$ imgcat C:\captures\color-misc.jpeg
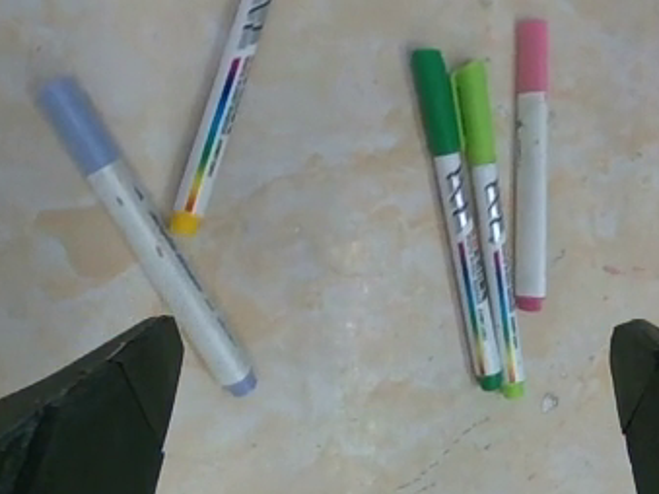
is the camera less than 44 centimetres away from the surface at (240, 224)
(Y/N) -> Y
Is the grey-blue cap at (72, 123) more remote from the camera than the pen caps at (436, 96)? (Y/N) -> N
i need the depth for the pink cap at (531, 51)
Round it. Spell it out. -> thirty-one centimetres
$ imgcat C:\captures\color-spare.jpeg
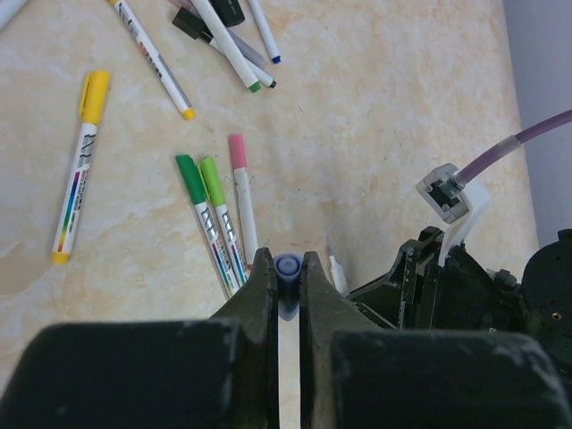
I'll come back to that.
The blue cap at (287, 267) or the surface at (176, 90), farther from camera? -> the surface at (176, 90)
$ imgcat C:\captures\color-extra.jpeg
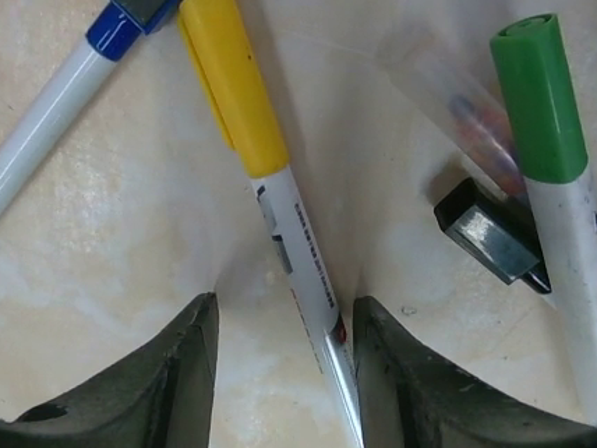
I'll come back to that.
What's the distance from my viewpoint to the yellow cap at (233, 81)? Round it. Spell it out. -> eleven centimetres
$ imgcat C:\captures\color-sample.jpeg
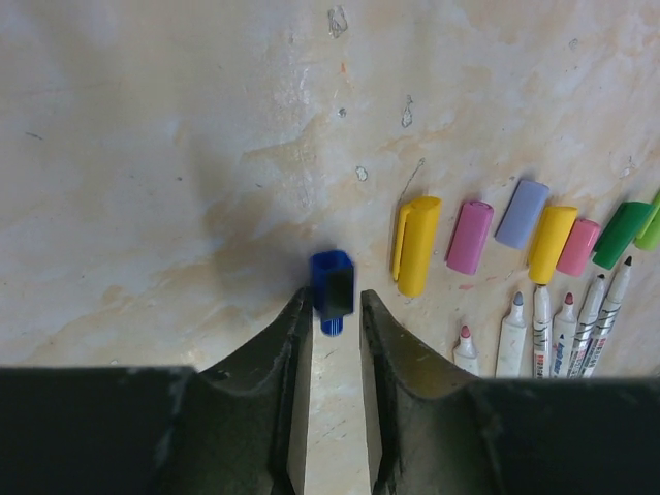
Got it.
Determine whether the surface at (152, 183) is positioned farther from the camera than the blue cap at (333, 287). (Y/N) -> N
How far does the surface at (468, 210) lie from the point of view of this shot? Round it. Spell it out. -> seventeen centimetres
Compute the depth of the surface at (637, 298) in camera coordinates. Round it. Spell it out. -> thirty centimetres
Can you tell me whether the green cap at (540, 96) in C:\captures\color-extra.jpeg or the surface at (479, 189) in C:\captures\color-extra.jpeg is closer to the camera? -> the green cap at (540, 96) in C:\captures\color-extra.jpeg
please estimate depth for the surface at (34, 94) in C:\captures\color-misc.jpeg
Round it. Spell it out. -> twenty-five centimetres
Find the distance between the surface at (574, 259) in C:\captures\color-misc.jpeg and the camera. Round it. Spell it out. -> thirty-three centimetres
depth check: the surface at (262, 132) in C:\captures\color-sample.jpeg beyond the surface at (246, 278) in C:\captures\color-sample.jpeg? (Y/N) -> N
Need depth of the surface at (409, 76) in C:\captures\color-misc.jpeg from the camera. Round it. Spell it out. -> thirty centimetres
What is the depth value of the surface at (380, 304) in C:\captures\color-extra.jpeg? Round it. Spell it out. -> thirteen centimetres
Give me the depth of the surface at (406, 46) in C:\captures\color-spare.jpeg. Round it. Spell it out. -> forty-eight centimetres
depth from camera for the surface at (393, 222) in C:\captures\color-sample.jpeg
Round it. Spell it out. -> sixteen centimetres
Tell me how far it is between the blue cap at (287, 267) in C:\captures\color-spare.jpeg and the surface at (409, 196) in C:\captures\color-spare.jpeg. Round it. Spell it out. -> thirty-seven centimetres
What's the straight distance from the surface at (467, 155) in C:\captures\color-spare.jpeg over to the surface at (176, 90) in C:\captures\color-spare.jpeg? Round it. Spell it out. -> forty-five centimetres
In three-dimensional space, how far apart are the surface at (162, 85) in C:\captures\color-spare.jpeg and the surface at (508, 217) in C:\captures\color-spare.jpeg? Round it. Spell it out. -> fifty-nine centimetres
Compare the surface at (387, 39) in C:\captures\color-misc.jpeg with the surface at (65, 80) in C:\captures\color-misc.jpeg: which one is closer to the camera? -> the surface at (65, 80) in C:\captures\color-misc.jpeg
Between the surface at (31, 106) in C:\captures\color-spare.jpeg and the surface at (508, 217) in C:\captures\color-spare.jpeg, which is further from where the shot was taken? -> the surface at (508, 217) in C:\captures\color-spare.jpeg
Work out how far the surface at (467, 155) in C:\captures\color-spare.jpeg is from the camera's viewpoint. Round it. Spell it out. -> fifty-four centimetres
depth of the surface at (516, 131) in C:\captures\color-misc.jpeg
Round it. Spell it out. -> thirty-two centimetres
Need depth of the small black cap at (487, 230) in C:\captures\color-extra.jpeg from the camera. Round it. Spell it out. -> twelve centimetres
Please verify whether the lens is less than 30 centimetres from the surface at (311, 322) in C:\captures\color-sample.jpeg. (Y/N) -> Y
